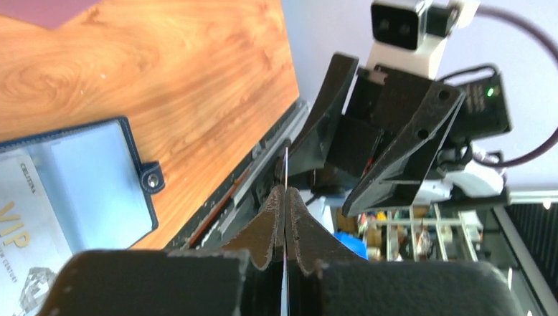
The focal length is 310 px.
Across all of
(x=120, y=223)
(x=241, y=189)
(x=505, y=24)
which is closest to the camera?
(x=120, y=223)

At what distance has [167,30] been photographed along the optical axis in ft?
1.059

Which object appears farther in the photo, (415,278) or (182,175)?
(182,175)

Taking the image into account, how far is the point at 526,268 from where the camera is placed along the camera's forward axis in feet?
12.355

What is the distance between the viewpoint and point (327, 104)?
0.253 meters

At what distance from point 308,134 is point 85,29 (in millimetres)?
186

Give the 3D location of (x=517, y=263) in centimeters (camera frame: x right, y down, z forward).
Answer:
(313.0, 138.4, 392.6)

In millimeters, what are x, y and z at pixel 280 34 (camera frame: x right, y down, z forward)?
(3, -259, 650)

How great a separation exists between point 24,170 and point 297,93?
1.978 feet

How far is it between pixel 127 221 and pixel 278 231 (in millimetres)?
199

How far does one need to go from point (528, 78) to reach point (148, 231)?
0.779 meters

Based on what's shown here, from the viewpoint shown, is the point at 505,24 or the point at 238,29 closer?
the point at 238,29

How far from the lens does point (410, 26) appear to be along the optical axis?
0.229 meters

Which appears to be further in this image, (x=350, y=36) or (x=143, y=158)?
(x=350, y=36)

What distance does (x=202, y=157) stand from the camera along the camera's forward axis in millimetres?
366

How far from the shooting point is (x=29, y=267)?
0.594 ft

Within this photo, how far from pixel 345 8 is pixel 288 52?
0.156 metres

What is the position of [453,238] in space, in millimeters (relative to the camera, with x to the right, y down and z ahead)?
(2652, 1230, 4593)

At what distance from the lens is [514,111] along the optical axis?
678 mm

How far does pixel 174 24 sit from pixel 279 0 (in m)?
0.394

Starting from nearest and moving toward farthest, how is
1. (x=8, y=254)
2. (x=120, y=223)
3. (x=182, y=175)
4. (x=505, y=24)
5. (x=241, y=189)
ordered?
(x=8, y=254), (x=120, y=223), (x=182, y=175), (x=241, y=189), (x=505, y=24)

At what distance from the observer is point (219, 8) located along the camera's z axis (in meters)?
0.422

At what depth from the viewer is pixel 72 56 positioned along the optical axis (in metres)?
0.225
